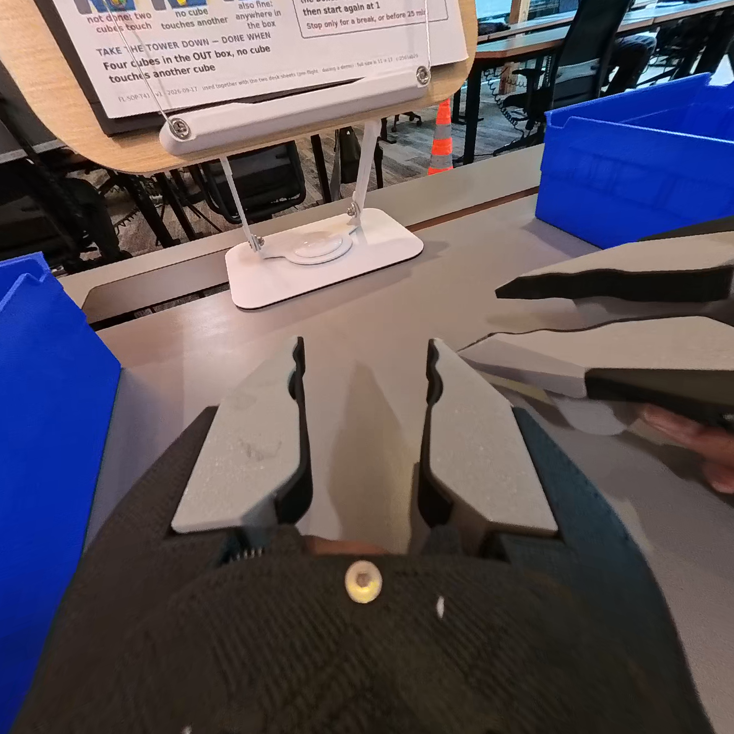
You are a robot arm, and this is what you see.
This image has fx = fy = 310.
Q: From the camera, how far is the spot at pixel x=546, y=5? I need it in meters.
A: 4.354 m
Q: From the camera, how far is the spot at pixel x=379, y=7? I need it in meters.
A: 0.235 m
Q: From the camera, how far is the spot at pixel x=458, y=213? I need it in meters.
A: 0.415 m
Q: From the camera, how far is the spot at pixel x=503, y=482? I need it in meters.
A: 0.070 m
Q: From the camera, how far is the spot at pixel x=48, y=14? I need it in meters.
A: 0.180 m
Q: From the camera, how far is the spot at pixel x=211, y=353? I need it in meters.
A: 0.281 m
